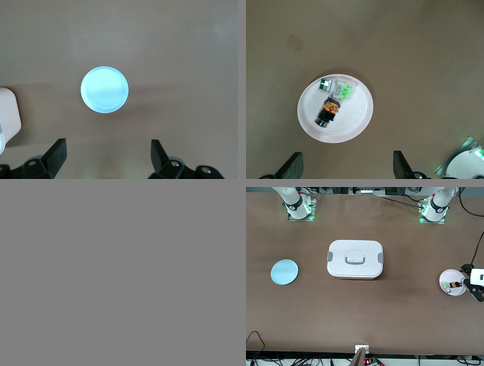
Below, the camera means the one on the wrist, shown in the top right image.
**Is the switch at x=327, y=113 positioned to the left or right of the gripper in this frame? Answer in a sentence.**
Compared with the jaws, the switch at x=327, y=113 is off to the left.

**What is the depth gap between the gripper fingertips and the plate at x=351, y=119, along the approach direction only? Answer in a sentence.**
The plate at x=351, y=119 lies ahead of the gripper tips, along the gripper axis, by 24.8 centimeters.

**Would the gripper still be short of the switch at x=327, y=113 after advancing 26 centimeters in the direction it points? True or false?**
False.

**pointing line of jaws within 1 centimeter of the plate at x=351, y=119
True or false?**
False.

